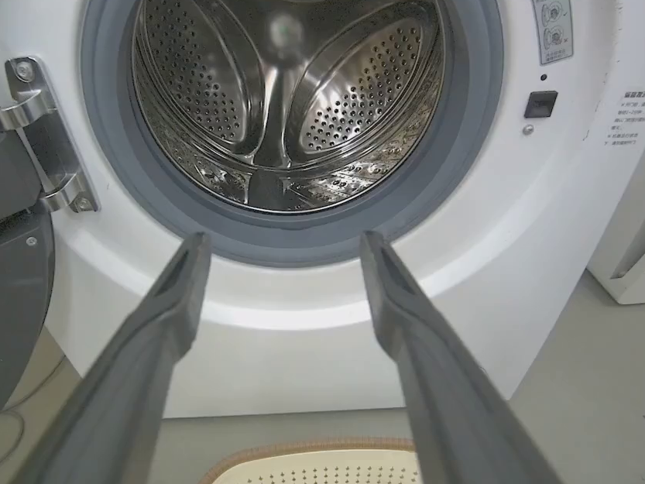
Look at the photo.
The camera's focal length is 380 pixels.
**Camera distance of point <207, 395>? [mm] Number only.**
535

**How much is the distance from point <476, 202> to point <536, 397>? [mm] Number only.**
428

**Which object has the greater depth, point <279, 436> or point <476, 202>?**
point <279, 436>

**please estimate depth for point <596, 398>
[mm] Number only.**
636

